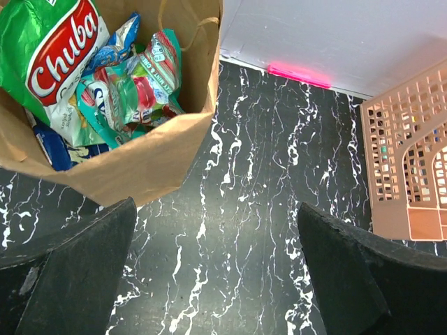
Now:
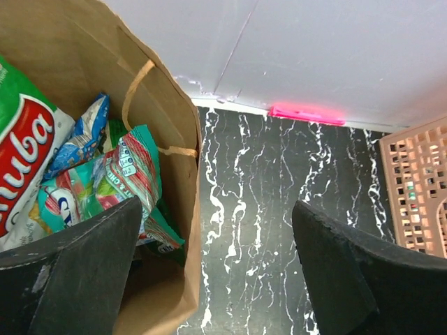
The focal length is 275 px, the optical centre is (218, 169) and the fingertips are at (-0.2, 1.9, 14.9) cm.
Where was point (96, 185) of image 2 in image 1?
[130, 71]
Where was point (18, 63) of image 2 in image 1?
out of view
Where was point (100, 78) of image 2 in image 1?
out of view
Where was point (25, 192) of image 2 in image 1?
[73, 71]
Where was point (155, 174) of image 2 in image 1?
[178, 67]
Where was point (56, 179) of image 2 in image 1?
[93, 74]
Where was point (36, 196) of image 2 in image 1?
[76, 86]
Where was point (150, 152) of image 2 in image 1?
[175, 49]
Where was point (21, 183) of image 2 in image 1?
[72, 62]
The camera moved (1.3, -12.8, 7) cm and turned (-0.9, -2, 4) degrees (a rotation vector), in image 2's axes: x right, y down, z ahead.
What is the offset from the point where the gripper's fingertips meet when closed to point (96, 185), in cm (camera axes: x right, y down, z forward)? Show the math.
Same point in image 1: (130, 71)
Lens distortion: small
Without the rotation = (130, 71) rotated by (0.9, 2, -4) degrees = (133, 73)
Parallax in y = 73 − 185 = -112 px
Pixels from centre = 73 − 169 = -96 px
Depth = (focal length × move down − pixels from centre × move ahead) / parallax = (275 × (-12.8) − (-96) × 7) / (-112) = (-3520 − (-672)) / (-112) = -2848 / (-112) = 25.4 cm
Right of the camera = (x − centre x) × depth / focal length = (96 − 218) × 25.4 / 275 = -11.3 cm
Down from the camera = (y − centre y) × depth / focal length = (185 − 169) × 25.4 / 275 = 1.5 cm
From the fingertips = (right, down, depth) − fingertips = (-11.3, 1.5, 25.4) − (-0.2, 1.9, 14.9) = (-11.1, -0.4, 10.5) cm
Between the fingers? no
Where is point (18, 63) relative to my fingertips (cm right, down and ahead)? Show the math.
Same point in image 1: out of view, so can't triangulate
Depth ≈ 24.3 cm
Right of the camera ≈ -18.0 cm
Down from the camera ≈ -9.6 cm
From the fingertips = (right, down, depth) − fingertips = (-18.0, -9.6, 24.3) − (-0.2, 1.9, 14.9) = (-17.8, -11.5, 9.4) cm
Between the fingers? no
